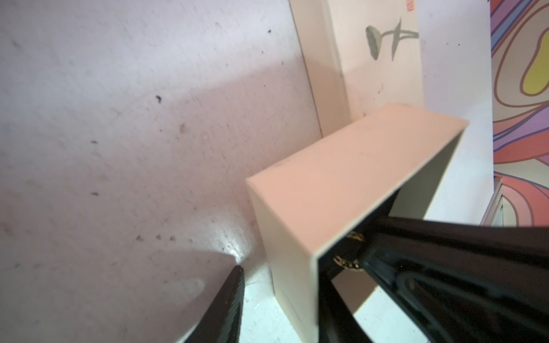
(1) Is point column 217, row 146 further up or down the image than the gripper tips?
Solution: Up.
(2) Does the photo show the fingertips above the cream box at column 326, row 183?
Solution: No.
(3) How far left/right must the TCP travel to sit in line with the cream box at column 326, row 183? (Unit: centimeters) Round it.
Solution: 2 cm to the right.
